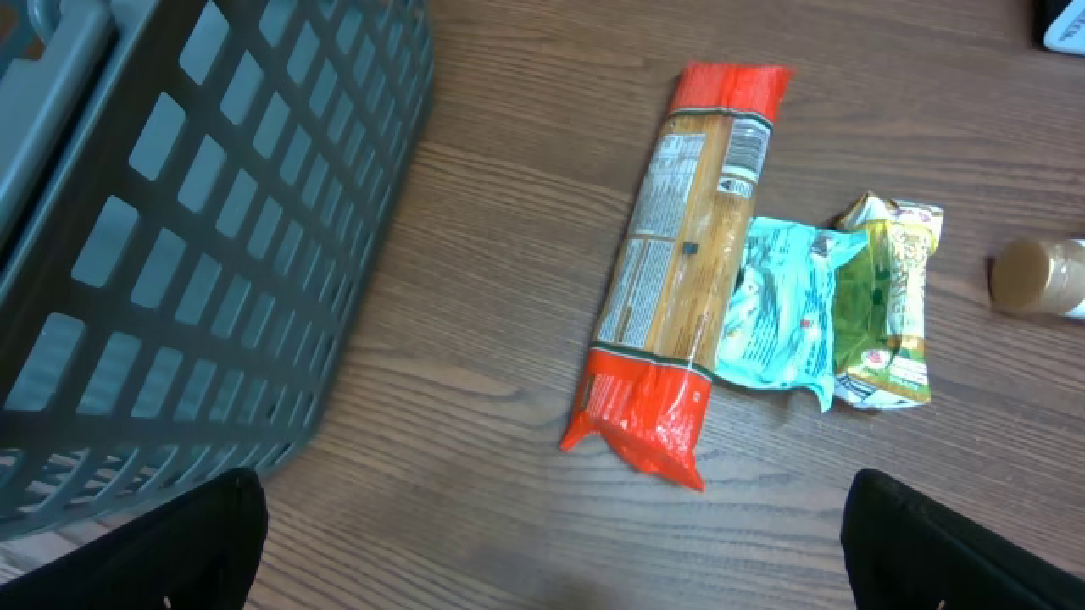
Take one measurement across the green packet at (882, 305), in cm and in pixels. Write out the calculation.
Real size ≈ 13.1 cm
Edges: (876, 409), (890, 201)
Size in the image = √((890 − 876)² + (409 − 201)²) = 208 px
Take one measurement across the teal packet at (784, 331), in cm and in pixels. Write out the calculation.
Real size ≈ 11.0 cm
Edges: (771, 389), (808, 225)
Size in the image = √((808 − 771)² + (389 − 225)²) = 168 px
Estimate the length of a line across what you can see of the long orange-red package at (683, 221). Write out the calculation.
Real size ≈ 28.1 cm
Edges: (632, 464), (717, 65)
Size in the image = √((717 − 632)² + (464 − 65)²) = 408 px
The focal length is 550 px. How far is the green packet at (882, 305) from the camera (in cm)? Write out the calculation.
Distance from the camera = focal length × real size ÷ size in the image = 550 × 13.1 ÷ 208 = 34.6 cm
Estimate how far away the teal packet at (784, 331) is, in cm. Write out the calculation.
Distance from the camera = focal length × real size ÷ size in the image = 550 × 11.0 ÷ 168 = 36.0 cm
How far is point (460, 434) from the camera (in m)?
0.365
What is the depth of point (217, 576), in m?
0.084
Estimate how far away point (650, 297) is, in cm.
34.7
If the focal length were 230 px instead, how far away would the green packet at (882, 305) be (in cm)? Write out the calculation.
Distance from the camera = focal length × real size ÷ size in the image = 230 × 13.1 ÷ 208 = 14.5 cm
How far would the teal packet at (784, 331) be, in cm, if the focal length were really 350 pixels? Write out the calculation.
Distance from the camera = focal length × real size ÷ size in the image = 350 × 11.0 ÷ 168 = 22.9 cm
